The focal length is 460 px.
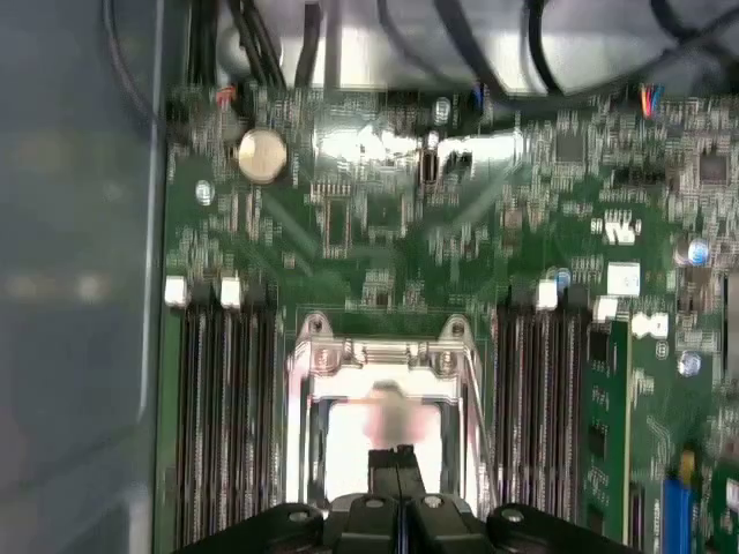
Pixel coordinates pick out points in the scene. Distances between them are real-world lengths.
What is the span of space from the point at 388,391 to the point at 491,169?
9.7 centimetres

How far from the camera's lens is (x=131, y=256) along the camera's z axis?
0.165 m

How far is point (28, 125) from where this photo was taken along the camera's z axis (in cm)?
11.3

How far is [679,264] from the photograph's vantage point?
182mm

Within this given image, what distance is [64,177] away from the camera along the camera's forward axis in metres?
0.127

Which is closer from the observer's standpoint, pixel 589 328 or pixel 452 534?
pixel 452 534

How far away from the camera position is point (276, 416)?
179 mm

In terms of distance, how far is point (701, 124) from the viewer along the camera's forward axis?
0.183 m

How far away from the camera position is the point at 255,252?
0.602 feet

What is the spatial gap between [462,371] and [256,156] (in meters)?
0.115

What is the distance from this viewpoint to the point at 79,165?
133 millimetres

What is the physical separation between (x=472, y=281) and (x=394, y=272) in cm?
3.1

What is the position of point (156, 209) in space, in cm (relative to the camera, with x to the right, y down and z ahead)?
(-8.3, -2.9, 18.0)

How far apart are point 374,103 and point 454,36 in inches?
2.08

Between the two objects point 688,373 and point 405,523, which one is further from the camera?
point 688,373

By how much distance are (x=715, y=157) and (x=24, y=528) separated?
0.865 feet

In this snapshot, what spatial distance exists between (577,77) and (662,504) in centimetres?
17.9

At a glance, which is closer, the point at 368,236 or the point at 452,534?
the point at 452,534

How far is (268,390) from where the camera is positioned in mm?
180

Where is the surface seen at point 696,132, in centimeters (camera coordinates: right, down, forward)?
(13.3, -6.1, 18.3)

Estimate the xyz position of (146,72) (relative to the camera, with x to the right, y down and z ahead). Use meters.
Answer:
(-0.083, -0.079, 0.170)
